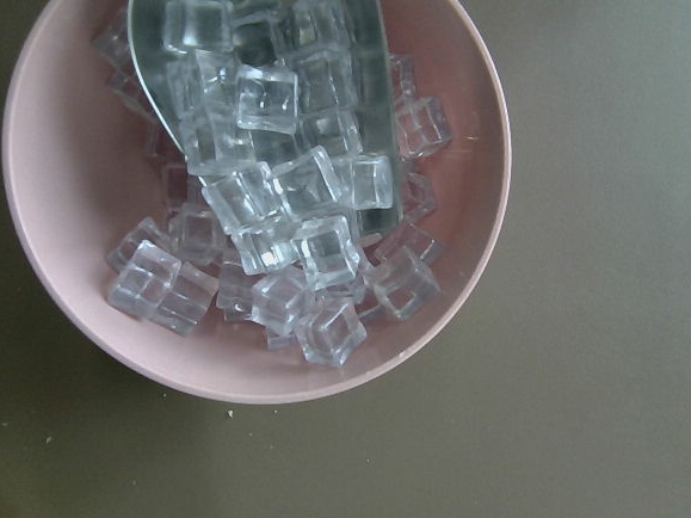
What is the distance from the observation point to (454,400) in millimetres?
329

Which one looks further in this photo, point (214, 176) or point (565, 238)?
point (565, 238)

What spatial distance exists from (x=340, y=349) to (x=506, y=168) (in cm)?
10.4

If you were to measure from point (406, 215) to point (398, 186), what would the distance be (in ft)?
0.16

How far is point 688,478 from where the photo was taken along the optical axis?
0.35 metres

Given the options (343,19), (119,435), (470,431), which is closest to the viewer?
(343,19)

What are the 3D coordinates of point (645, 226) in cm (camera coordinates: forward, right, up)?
(33.9, 18.5, 2.0)

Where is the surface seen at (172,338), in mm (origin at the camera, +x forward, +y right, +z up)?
(249, -78, -36)

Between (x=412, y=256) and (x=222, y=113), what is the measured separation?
10.2 cm

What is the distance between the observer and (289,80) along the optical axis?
22.5 centimetres

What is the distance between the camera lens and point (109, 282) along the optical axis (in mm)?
248

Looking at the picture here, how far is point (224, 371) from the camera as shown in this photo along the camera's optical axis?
9.45 inches

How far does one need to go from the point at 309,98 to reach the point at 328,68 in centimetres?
1.5

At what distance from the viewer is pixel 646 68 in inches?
13.24

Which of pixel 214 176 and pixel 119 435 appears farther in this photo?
pixel 119 435

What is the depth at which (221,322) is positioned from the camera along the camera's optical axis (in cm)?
27.6

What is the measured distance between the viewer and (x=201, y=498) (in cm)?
31.5

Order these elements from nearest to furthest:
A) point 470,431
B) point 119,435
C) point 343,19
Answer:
point 343,19 < point 119,435 < point 470,431

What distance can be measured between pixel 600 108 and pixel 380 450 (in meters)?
0.24

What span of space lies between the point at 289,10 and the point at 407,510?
278mm

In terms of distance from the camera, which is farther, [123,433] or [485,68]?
[123,433]

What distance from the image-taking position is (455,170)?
0.27 metres

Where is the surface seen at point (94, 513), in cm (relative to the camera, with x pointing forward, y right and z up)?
(30.9, -13.9, -14.1)
